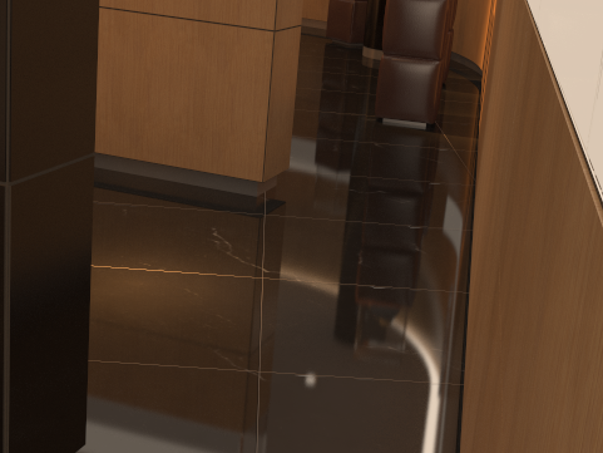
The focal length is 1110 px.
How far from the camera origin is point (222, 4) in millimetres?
5974

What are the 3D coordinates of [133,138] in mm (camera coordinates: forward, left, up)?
(6359, 952, 498)

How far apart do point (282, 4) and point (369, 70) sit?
205 inches

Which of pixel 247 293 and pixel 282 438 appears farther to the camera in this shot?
pixel 247 293

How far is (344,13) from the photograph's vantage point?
12659mm

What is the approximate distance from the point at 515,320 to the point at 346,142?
6.19 meters

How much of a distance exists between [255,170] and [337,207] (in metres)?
0.50

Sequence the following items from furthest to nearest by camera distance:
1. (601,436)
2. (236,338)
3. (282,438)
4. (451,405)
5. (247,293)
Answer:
(247,293) > (236,338) > (451,405) > (282,438) > (601,436)

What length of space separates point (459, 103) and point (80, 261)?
7.06 meters

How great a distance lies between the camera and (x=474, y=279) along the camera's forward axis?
13.8ft

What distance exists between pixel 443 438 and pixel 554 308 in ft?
8.47

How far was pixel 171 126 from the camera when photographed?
20.5 ft

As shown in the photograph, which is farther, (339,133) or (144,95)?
(339,133)

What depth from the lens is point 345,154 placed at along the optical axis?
7428 millimetres

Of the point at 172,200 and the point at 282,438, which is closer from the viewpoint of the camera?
the point at 282,438

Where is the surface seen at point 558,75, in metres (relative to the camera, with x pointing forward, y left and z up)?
(1.53, -0.36, 0.21)

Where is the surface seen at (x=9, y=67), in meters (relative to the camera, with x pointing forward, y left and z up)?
(2.60, 0.67, 0.37)

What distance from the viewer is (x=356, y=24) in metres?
12.6

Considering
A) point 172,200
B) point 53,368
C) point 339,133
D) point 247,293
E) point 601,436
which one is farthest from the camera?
point 339,133

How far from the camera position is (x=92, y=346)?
13.4 ft

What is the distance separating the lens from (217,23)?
19.7ft

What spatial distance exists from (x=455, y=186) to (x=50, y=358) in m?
4.24

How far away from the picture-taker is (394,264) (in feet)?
17.4
